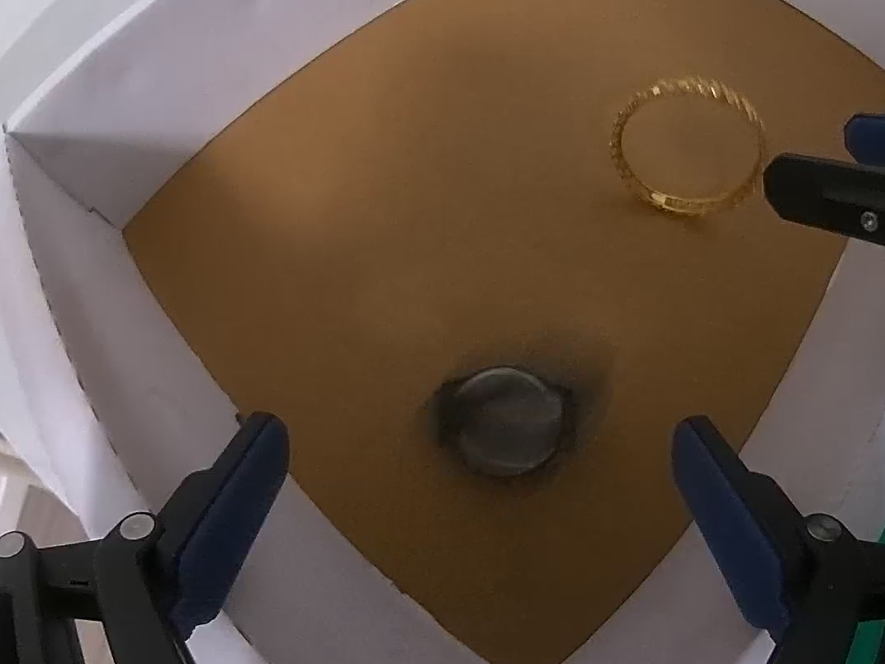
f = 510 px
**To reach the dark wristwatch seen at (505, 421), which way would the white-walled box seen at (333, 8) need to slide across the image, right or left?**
Right.

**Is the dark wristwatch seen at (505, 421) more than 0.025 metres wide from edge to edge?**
Yes.

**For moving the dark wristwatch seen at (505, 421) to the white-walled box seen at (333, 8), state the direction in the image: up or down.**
Up.

